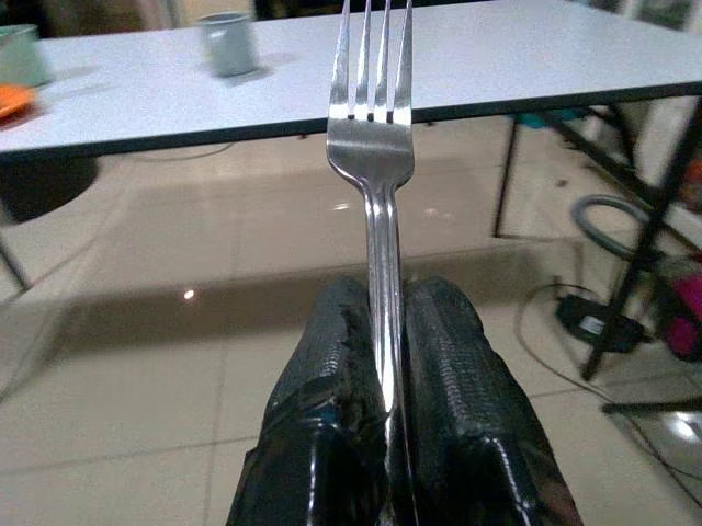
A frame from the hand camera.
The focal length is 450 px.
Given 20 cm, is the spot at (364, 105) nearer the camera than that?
Yes.
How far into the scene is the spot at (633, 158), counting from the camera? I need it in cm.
Roughly 79 cm.
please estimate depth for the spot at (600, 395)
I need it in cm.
About 97 cm from the camera.
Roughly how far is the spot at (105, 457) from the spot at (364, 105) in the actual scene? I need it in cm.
It's about 103 cm.
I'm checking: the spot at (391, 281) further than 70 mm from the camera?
Yes.
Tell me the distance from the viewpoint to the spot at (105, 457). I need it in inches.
35 in, roughly.
